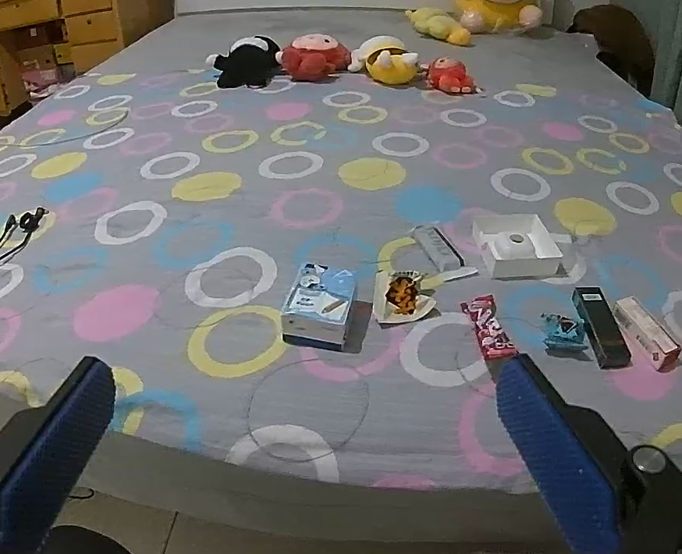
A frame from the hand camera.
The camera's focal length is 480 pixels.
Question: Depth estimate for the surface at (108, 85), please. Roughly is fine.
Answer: 47 inches

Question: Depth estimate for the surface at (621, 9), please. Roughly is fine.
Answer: 59 inches

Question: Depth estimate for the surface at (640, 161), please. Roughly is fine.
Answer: 33 inches

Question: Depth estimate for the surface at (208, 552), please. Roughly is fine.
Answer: 28 inches

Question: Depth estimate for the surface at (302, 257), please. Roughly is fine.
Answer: 24 inches

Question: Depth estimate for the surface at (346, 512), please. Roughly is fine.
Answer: 17 inches

